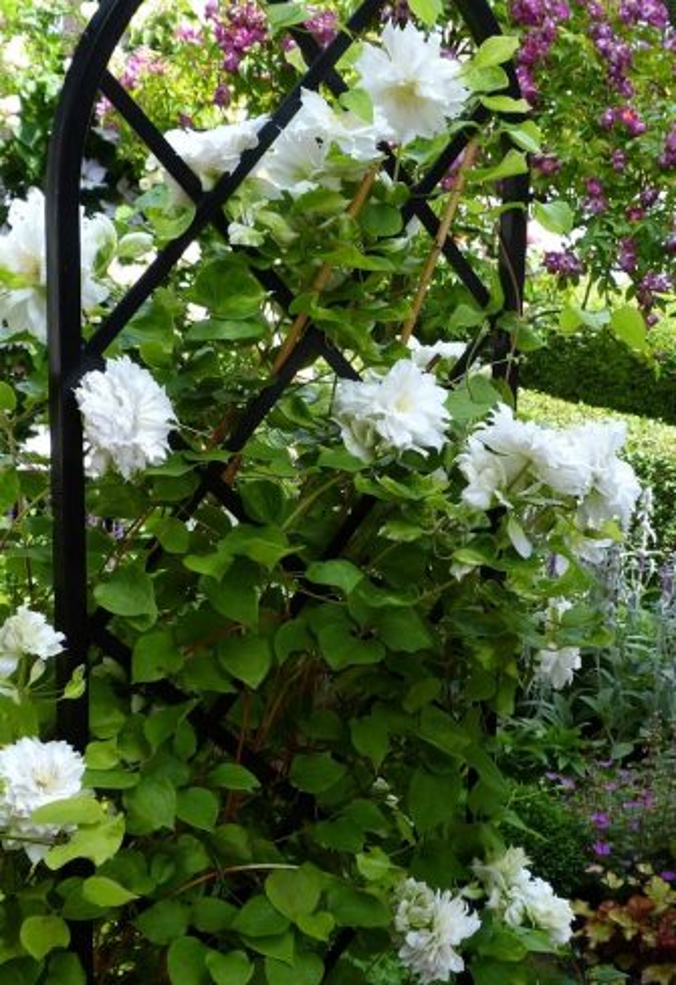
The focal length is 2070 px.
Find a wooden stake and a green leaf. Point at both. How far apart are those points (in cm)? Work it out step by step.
Wooden stake: pixel (323, 275), depth ≈ 219.6 cm
Green leaf: pixel (89, 844), depth ≈ 201.5 cm
Gap across the image ≈ 61.7 cm
Depth gap = 219.6 − 201.5 = 18.1 cm
Straight-line distance = √(gap across the image² + depth gap²) = √(61.7² + 18.1²) = 64.3 cm
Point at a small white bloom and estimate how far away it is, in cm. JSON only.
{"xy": [124, 418], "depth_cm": 202.7}
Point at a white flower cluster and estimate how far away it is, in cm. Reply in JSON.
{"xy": [321, 128], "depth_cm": 213.4}
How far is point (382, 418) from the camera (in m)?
2.15
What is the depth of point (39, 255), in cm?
210.1
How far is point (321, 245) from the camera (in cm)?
217.8
